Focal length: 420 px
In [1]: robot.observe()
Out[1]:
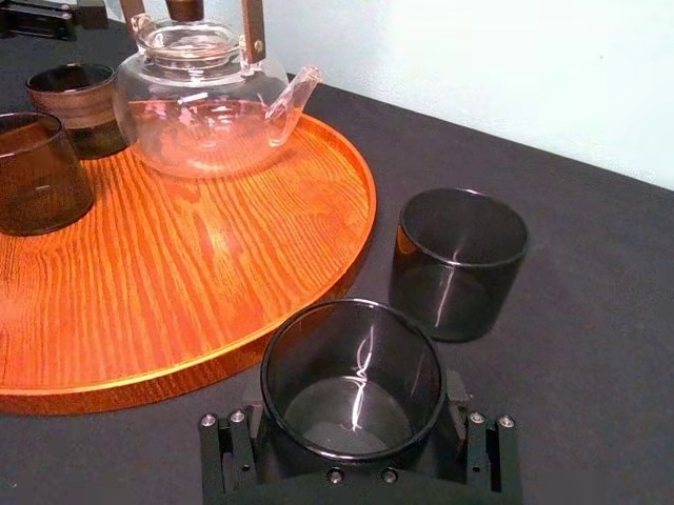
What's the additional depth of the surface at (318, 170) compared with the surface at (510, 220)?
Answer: Around 132mm deeper.
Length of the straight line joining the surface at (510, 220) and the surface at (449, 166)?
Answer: Roughly 164mm in a straight line.
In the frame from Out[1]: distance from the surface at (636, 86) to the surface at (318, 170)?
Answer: My estimate is 277mm.
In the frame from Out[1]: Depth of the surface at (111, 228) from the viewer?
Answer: About 292mm.
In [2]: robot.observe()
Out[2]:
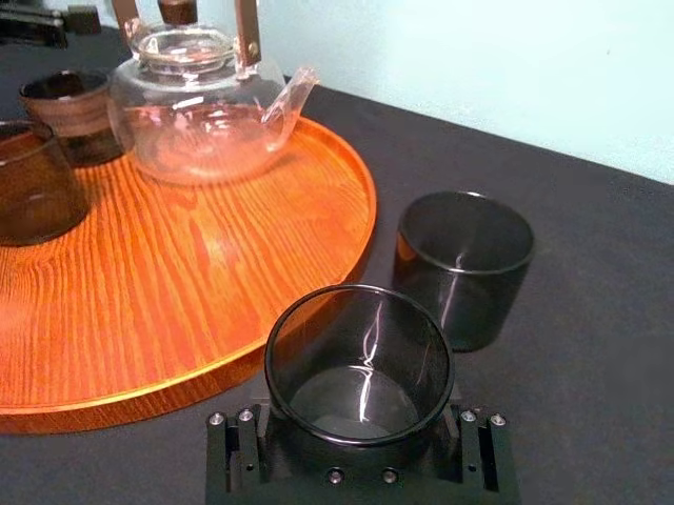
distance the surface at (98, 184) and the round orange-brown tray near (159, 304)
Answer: Roughly 161mm in a straight line.
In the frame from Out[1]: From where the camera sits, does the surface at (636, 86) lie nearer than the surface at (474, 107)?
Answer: Yes.
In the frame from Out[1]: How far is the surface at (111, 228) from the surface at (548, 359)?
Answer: Somewhere around 293mm.
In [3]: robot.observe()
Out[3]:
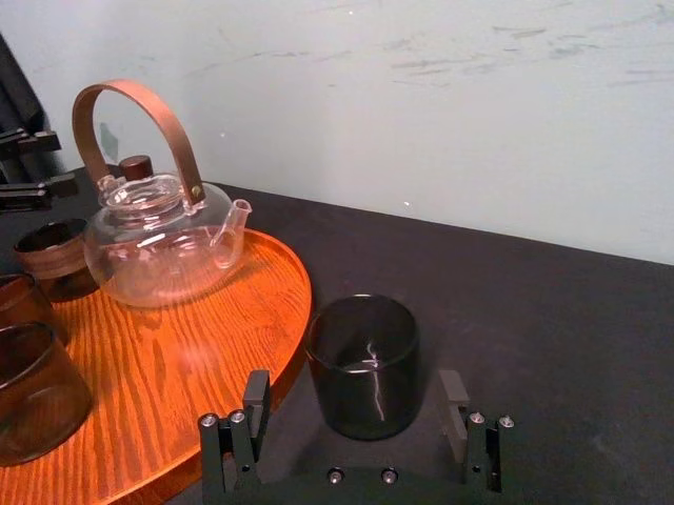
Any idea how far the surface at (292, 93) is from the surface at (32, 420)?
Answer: Estimated: 414mm.
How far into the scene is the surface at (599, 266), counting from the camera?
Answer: It's 358mm away.
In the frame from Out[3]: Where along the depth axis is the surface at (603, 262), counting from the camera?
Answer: That's 361mm.
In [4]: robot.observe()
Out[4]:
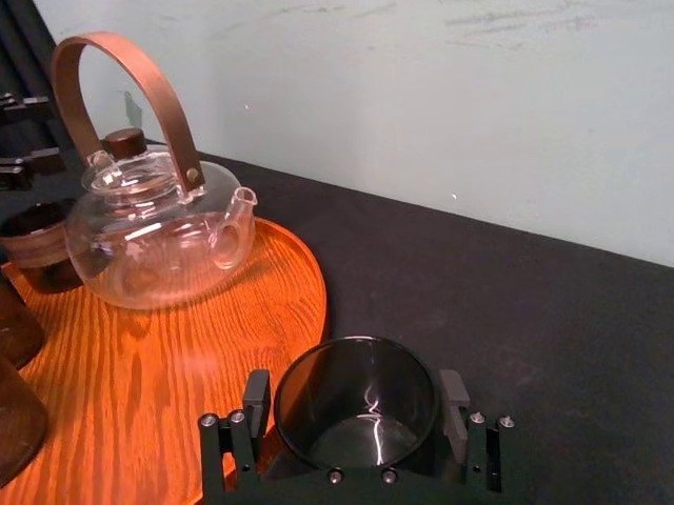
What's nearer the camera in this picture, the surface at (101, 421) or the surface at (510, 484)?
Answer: Closer: the surface at (510, 484)
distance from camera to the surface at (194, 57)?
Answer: Somewhere near 563mm.
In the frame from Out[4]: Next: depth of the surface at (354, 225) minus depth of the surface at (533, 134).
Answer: The surface at (354, 225) is farther by 78mm.
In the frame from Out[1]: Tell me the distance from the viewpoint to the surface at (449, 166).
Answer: That's 375mm.
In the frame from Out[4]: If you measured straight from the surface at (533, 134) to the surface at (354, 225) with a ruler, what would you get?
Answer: I get 173mm.
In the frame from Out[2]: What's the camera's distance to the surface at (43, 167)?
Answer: I'd say 264mm.
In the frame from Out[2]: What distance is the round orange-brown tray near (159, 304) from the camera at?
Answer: 240mm or so.
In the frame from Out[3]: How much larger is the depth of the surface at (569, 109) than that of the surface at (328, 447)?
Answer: 106mm more distance.
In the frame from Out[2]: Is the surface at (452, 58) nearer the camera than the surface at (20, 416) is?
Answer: No.
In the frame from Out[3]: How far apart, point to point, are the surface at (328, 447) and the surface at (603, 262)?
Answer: approx 288mm
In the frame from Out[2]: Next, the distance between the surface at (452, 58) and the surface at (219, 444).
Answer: They're about 411mm apart.
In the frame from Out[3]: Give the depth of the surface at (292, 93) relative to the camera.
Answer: Approximately 503mm.
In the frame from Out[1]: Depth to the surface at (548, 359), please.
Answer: That's 223mm.
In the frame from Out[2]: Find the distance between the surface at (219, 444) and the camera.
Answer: Roughly 142mm.
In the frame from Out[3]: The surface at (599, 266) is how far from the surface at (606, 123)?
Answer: About 120mm apart.
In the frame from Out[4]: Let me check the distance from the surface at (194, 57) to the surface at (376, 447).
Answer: approx 563mm
